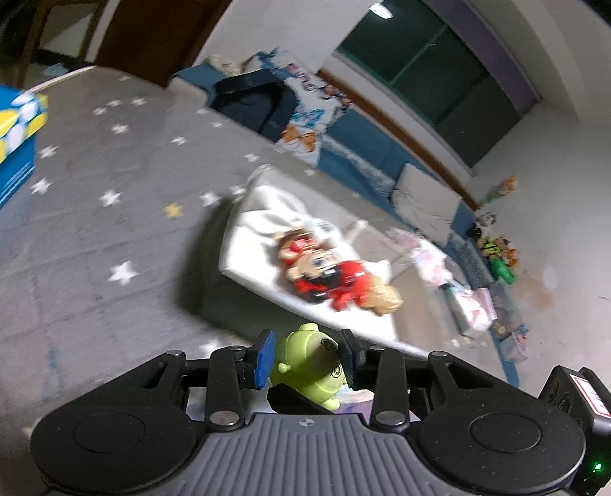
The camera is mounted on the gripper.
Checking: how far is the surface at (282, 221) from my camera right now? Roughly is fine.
0.3 m.
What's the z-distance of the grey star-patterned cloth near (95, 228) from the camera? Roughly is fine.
0.2 m.
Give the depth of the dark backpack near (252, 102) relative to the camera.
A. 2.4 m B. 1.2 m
B
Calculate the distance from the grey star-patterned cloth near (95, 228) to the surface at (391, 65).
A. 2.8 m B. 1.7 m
A
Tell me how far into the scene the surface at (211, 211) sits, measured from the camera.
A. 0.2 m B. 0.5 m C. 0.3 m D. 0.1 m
C
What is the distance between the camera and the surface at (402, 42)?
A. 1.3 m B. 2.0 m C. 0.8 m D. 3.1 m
B
